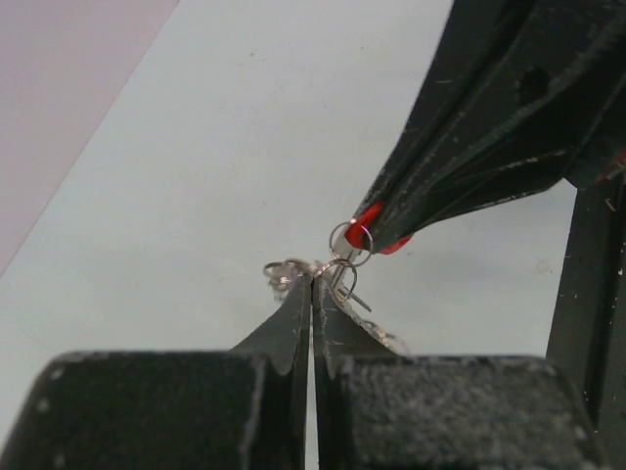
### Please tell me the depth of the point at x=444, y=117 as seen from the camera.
5.0 inches

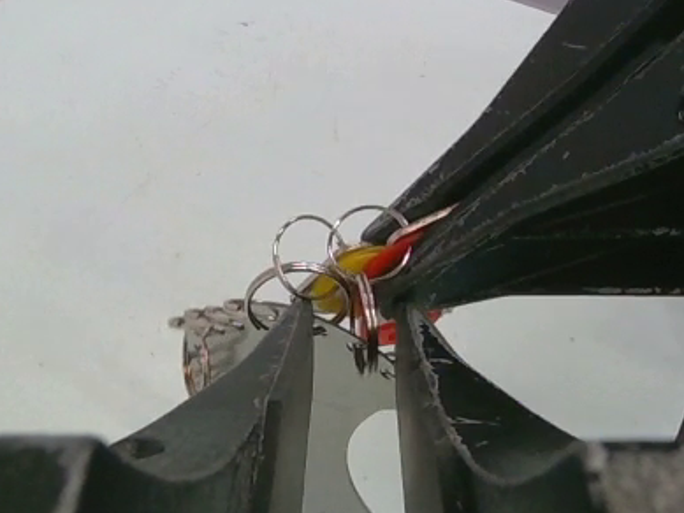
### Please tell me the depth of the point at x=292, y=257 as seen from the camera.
18.5 inches

